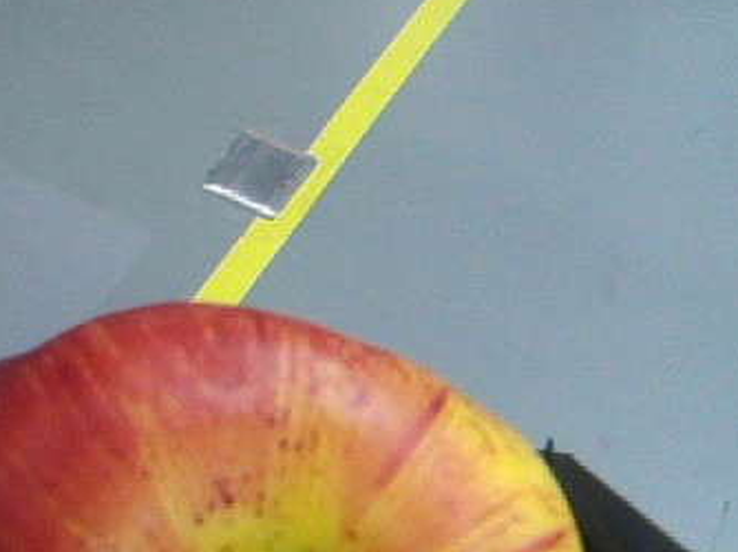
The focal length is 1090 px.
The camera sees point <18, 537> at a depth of 91 millimetres.
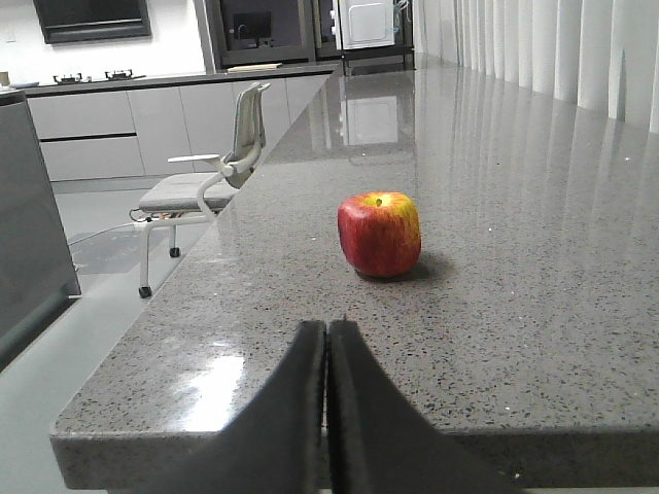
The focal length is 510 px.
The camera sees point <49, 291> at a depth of 2210 millimetres.
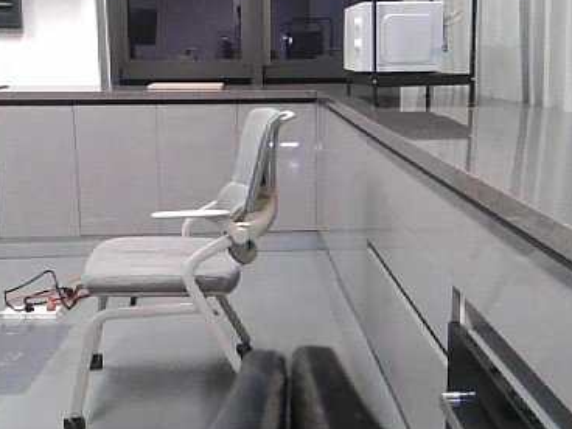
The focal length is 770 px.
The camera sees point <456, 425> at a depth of 1392 millimetres.
